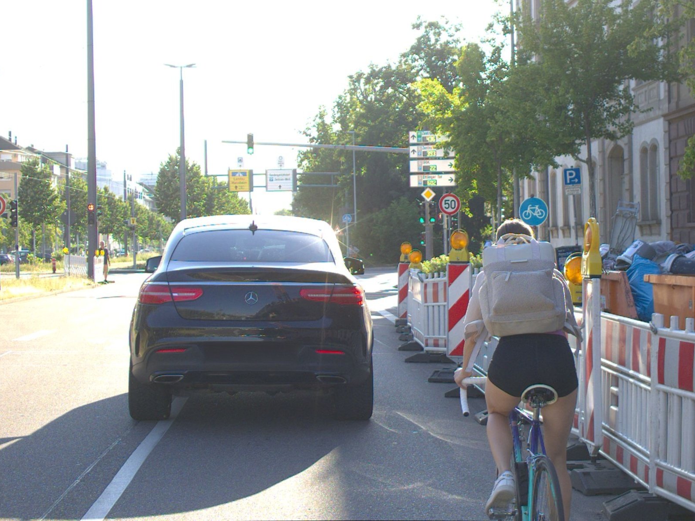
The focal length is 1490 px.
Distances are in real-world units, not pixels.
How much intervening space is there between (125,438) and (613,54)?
17.8m

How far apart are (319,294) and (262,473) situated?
1.92 meters

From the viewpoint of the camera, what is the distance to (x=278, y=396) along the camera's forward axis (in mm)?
11778

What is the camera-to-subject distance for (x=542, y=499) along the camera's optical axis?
5858 mm

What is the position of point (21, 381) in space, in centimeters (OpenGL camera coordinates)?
(-347, -128, -1583)

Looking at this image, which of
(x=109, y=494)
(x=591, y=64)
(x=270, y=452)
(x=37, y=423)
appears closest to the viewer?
(x=109, y=494)

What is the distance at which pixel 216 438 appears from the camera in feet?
37.7

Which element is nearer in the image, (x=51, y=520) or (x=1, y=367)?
(x=51, y=520)

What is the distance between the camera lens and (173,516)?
822cm

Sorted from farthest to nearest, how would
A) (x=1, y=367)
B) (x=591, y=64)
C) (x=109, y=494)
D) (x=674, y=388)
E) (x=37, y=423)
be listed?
(x=591, y=64) > (x=1, y=367) > (x=37, y=423) > (x=109, y=494) > (x=674, y=388)

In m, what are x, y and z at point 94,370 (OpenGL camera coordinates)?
(-2.96, -1.27, -17.43)

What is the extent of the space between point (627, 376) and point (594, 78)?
1962cm

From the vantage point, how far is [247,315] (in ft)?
37.1

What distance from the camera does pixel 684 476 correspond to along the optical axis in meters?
7.78

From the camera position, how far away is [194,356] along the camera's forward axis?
11.2 m

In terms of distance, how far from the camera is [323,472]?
989 cm

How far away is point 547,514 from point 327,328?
5.86 metres

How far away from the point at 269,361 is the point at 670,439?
4.00m

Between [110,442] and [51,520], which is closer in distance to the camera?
[51,520]

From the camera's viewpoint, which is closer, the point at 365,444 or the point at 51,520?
the point at 51,520

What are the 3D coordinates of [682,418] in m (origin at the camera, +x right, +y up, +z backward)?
(1.76, -0.83, -7.83)

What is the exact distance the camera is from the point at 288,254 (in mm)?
11561

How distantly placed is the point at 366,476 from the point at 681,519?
7.94 ft
